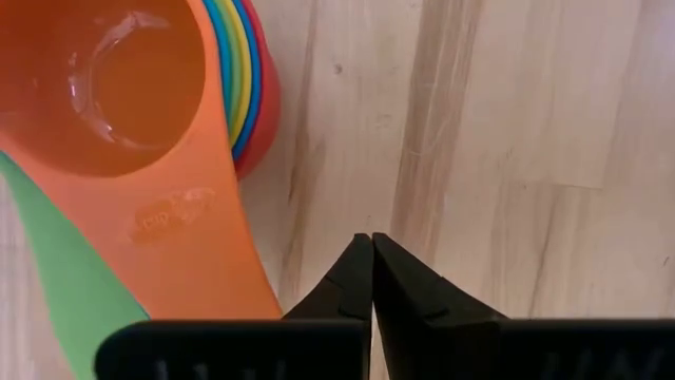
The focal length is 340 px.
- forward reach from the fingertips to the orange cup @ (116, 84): 12 mm.
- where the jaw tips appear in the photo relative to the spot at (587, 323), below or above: Above.
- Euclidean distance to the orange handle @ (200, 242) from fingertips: 52 mm.
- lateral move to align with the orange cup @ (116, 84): Left by 79 mm.
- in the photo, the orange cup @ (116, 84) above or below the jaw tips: Above.
